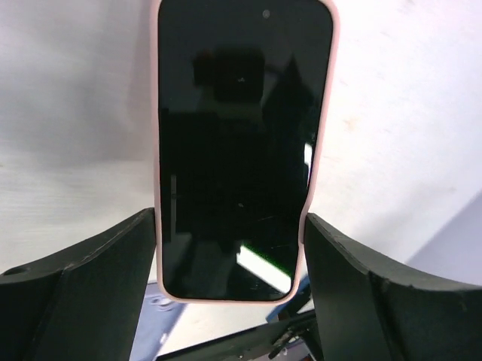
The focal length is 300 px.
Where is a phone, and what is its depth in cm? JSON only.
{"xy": [242, 71], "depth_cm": 12.3}
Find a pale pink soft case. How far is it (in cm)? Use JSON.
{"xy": [295, 287], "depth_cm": 15.7}
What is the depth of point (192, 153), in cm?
13.2
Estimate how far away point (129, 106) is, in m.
0.148
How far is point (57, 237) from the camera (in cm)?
17.8
